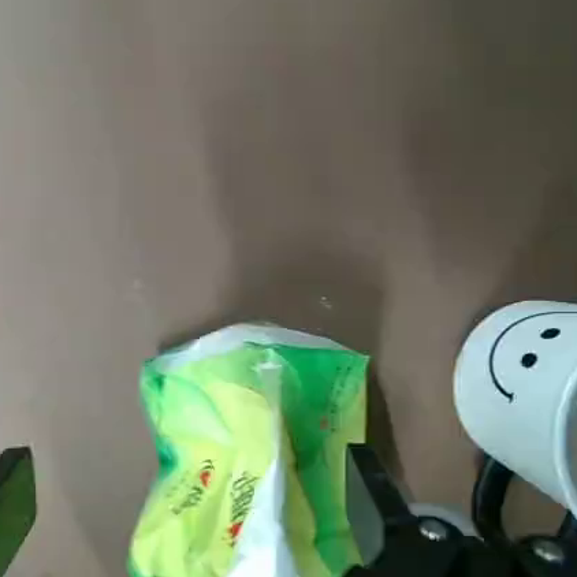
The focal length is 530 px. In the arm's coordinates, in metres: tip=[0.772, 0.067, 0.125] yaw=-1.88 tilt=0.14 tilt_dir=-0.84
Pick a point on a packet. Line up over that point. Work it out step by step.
Packet: at (256, 454)
Spot straight below the gripper: (192, 399)
Gap right in the picture: about 0.023 m
Gap up in the picture: about -0.016 m
Picture right, in the arm's axes = (cos(yaw), sin(yaw)) = (cos(-1.88), sin(-1.88)) = (-0.304, -0.953)
Picture up, in the arm's axes = (-sin(yaw), cos(yaw)) = (0.953, -0.304)
Move = gap right * picture right + gap up * picture up = 0.023 * (-0.304, -0.953) + (-0.016) * (0.953, -0.304) = (-0.022, -0.017) m
New position = tip + move = (0.772, 0.067) + (-0.022, -0.017) = (0.750, 0.050) m
Length of the move = sqrt((-0.022)^2 + (-0.017)^2) = 0.028 m
Lined up before the move (within 0.02 m)? 0.028 >= 0.02, so no
